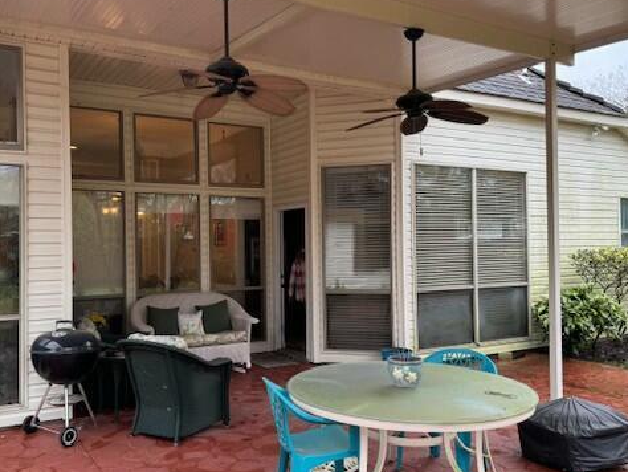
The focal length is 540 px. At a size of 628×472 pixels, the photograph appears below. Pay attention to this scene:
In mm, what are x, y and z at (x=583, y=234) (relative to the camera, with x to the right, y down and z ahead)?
(4284, -33, 8997)

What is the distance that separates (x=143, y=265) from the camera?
6855 millimetres

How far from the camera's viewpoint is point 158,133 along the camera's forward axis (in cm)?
707

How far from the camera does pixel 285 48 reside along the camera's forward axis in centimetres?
535

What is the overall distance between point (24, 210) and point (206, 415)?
2.37m

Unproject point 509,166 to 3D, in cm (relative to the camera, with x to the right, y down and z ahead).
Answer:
(278, -100, 797)

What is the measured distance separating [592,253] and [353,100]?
4.70 meters

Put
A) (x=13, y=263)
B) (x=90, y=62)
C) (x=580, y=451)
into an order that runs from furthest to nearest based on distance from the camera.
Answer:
(x=90, y=62), (x=13, y=263), (x=580, y=451)

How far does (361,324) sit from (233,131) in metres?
3.21

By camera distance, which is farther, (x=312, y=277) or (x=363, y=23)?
(x=312, y=277)

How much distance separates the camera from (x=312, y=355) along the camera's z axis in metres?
6.87

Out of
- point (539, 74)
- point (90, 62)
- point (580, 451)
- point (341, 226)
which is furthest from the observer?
point (539, 74)

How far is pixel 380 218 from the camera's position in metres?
6.94

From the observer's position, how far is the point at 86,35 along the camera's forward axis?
475cm

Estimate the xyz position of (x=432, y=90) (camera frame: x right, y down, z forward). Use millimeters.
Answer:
(1446, -1785, 6779)

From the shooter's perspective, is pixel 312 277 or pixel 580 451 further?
pixel 312 277

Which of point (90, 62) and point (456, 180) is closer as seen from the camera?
point (90, 62)

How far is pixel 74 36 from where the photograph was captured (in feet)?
15.5

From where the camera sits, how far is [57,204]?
468 centimetres

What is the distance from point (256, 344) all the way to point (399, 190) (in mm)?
2910

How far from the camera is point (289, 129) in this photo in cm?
738

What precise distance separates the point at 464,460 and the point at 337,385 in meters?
1.00

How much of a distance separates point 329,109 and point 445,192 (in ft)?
6.32
